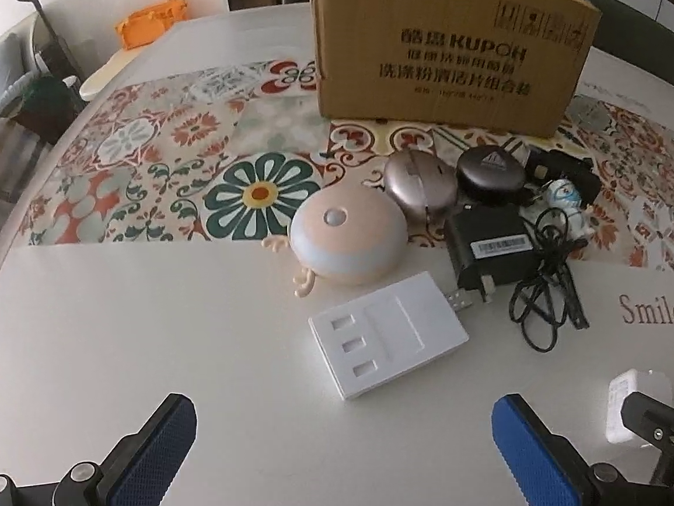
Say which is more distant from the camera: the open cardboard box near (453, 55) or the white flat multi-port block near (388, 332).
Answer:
Farther: the open cardboard box
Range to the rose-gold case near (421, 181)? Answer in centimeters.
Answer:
22.3 cm.
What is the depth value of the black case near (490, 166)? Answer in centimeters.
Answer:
The camera is 23.2 cm from the black case near (490, 166).
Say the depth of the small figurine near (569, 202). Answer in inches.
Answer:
The small figurine near (569, 202) sits about 8.9 in away.
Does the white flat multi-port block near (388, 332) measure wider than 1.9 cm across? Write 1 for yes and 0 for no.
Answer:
1
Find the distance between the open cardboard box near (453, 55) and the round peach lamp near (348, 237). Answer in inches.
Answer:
About 7.1 in apart.
